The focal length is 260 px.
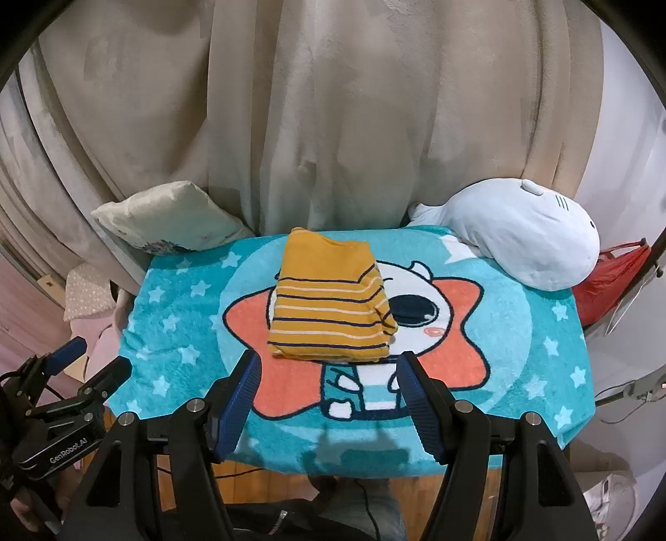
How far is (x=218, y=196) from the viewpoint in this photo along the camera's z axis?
55.2cm

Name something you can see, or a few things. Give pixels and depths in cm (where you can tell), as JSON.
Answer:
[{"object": "mat", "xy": [175, 333], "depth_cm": 50.3}, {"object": "red bag", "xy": [612, 283]}]

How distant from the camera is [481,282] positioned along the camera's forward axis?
0.48m

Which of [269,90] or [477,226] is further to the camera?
[477,226]

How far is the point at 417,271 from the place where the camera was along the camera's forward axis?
1.703 feet

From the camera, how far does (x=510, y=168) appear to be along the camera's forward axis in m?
0.44

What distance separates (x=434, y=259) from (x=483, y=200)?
6.84 inches

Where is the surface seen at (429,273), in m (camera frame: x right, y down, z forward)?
(0.206, -0.022, 0.513)

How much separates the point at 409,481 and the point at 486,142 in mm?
1252

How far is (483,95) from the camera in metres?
0.32

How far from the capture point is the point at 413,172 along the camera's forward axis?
1.597ft

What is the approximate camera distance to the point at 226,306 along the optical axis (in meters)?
0.53

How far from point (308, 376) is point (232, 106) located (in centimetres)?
49.9

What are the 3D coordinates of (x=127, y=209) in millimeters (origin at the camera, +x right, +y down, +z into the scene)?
(-440, -161, 406)

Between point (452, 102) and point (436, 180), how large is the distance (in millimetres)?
198

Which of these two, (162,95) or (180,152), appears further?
(180,152)

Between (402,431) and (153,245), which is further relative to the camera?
(153,245)

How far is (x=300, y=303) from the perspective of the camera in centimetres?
44.6
